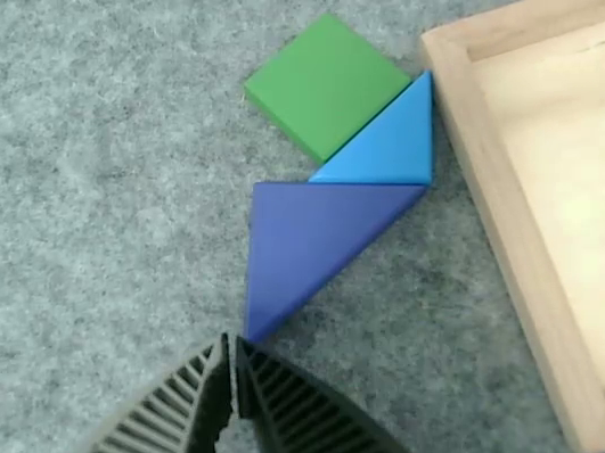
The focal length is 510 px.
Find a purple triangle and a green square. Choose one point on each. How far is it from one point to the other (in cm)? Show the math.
Purple triangle: at (310, 228), depth ≈ 14.0 cm
Green square: at (328, 82), depth ≈ 14.9 cm
Gap in the image plane ≈ 4.3 cm
Depth gap = 14.9 - 14.0 = 0.9 cm
Straight-line distance = √(gap in the image plane² + depth gap²) = √(4.3² + 0.9²) = 4.4 cm
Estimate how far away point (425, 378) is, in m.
0.136
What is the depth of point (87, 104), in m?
0.168
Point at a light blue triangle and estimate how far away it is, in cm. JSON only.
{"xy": [392, 150], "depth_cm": 14.2}
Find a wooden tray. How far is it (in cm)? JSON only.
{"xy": [544, 80], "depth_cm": 14.8}
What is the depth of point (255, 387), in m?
0.105
